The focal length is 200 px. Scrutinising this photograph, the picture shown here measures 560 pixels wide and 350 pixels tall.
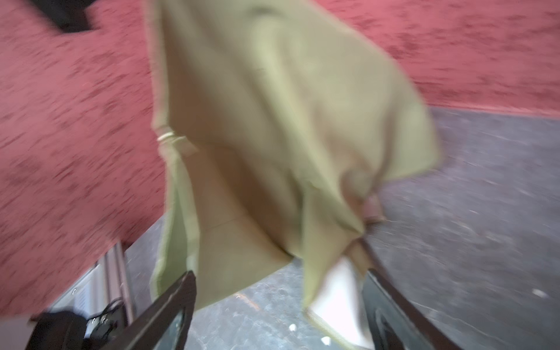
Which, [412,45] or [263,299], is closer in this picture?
[263,299]

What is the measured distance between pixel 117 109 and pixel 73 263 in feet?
1.348

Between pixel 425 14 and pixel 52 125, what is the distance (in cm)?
78.2

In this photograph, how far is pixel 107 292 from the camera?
469 mm

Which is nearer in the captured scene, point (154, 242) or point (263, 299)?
point (263, 299)

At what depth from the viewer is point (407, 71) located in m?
0.446

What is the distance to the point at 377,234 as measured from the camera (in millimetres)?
316

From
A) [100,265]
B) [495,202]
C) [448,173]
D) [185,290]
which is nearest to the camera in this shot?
[185,290]

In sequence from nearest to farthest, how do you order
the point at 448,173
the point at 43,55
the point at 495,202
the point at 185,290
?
1. the point at 185,290
2. the point at 495,202
3. the point at 448,173
4. the point at 43,55

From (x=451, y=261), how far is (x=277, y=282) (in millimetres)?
249

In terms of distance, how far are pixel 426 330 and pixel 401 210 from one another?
1.012ft

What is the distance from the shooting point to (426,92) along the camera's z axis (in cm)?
45.0

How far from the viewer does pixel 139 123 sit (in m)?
0.525

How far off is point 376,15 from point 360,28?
0.041 metres

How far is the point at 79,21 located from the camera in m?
0.143

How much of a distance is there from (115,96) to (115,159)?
14.9cm

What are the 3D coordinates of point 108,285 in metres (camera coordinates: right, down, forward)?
(-0.413, 0.267, 0.483)

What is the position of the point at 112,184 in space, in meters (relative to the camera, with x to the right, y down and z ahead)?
(-0.441, 0.038, 0.529)

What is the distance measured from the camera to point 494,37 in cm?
32.3

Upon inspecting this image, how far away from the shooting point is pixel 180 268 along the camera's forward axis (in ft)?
0.513

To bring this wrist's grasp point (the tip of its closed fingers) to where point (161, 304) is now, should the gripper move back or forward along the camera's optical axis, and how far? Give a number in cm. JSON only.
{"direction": "back", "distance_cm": 2.2}

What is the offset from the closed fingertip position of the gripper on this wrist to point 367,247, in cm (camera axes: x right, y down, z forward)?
(14.3, 6.4, 21.5)

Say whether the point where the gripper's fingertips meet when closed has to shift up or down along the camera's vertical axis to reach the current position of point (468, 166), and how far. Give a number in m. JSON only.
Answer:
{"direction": "up", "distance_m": 0.056}

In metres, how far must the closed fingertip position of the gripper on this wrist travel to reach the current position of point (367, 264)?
0.249

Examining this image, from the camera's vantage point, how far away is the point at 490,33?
0.322 m

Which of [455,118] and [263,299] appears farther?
[455,118]

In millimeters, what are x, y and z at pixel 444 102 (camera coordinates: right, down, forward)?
(369, -138, 431)
